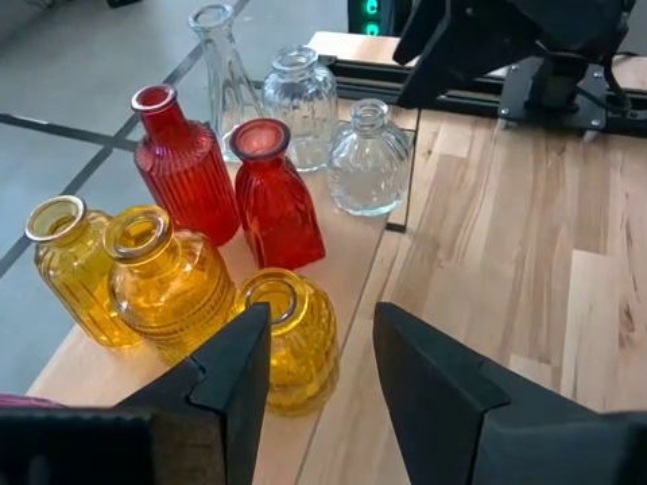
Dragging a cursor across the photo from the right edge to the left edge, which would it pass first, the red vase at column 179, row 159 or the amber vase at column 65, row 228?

the red vase

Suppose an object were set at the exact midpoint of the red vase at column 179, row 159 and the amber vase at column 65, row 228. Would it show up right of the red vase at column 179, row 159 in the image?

no

